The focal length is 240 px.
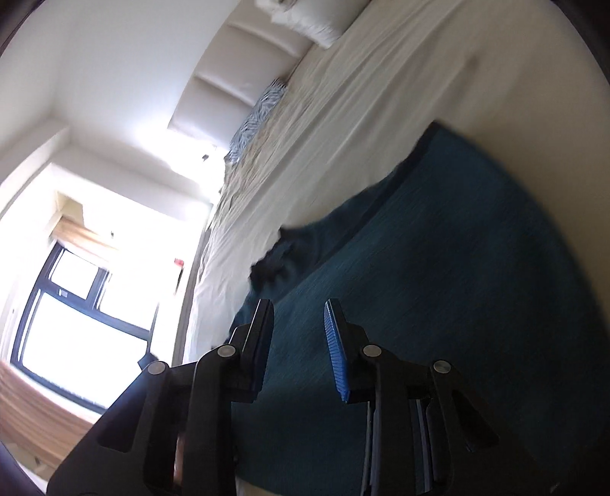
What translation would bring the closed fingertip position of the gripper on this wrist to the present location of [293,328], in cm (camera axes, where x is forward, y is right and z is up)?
(8.3, -0.6, -4.0)

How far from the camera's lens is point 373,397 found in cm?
6.3

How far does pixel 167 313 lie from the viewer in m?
2.11

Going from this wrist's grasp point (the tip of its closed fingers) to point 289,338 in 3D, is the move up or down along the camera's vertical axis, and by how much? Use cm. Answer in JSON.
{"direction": "down", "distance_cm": 4.9}

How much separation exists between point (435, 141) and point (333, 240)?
12.7 centimetres

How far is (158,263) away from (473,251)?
2736 millimetres

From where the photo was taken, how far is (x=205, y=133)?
142.9cm

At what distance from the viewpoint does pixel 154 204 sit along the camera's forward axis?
177.4 centimetres

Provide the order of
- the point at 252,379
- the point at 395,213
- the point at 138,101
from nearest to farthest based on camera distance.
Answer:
the point at 252,379, the point at 395,213, the point at 138,101

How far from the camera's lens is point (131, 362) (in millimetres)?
1729

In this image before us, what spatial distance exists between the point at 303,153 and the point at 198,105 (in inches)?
54.03

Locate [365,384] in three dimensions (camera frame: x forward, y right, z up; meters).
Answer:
(0.065, 0.021, -0.044)

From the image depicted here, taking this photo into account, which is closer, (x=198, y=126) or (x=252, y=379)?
(x=252, y=379)

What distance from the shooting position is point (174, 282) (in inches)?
90.87

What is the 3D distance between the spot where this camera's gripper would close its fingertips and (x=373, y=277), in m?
0.06

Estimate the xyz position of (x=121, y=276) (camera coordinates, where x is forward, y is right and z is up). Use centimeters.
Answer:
(202.9, -192.8, -31.4)

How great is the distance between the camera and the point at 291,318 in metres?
0.22

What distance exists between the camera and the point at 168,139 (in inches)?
62.38

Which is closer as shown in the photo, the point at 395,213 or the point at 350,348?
the point at 350,348

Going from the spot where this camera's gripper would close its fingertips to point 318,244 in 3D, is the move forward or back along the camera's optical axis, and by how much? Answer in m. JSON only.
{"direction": "forward", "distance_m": 0.107}

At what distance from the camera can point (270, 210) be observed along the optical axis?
406mm

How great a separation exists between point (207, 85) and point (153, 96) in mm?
544

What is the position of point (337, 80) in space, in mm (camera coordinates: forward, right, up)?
(390, 78, 340)

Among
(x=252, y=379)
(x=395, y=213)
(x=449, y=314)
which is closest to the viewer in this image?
(x=252, y=379)

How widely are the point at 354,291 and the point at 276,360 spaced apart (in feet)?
0.35

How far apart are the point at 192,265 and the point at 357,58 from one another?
170.2 centimetres

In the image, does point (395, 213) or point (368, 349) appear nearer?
point (368, 349)
